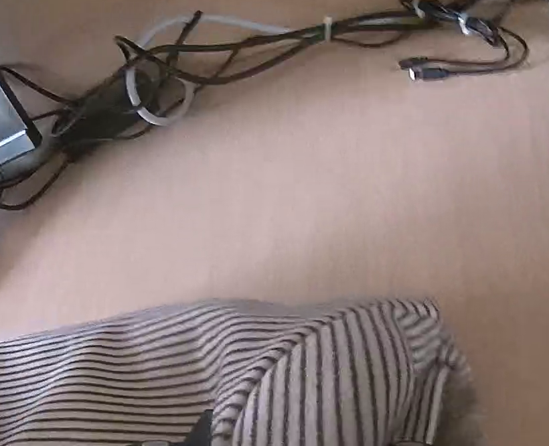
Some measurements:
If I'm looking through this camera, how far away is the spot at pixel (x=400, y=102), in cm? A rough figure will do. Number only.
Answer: 40
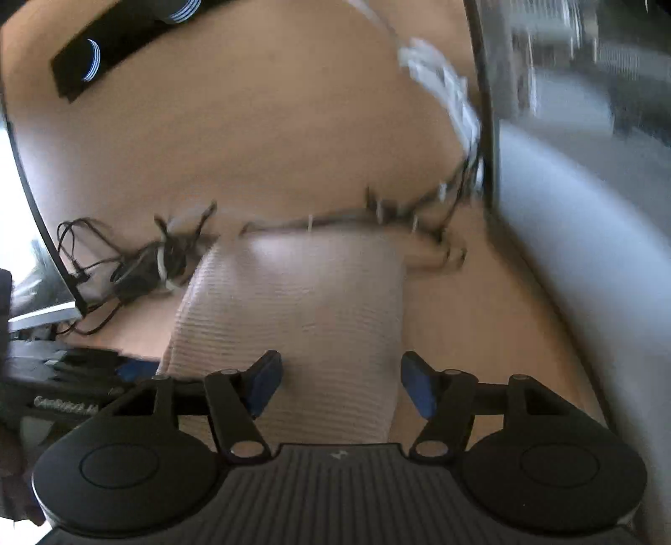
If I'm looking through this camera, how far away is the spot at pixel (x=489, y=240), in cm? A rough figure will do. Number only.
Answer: 29
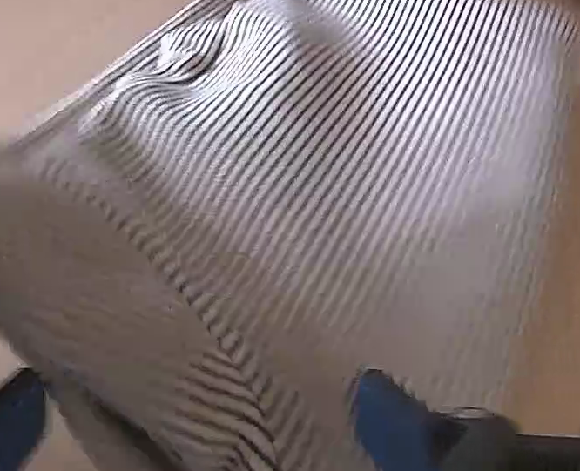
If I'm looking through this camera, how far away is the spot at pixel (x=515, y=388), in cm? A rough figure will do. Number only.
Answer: 24
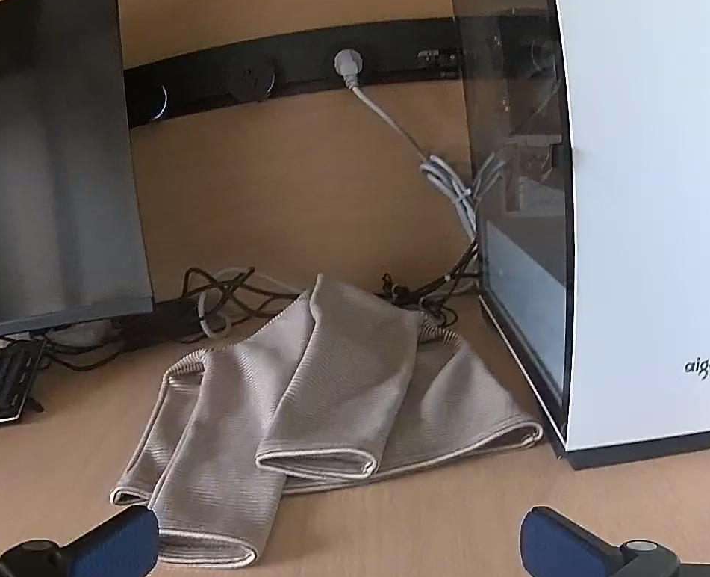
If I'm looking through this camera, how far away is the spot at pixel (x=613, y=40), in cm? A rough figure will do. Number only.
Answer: 28
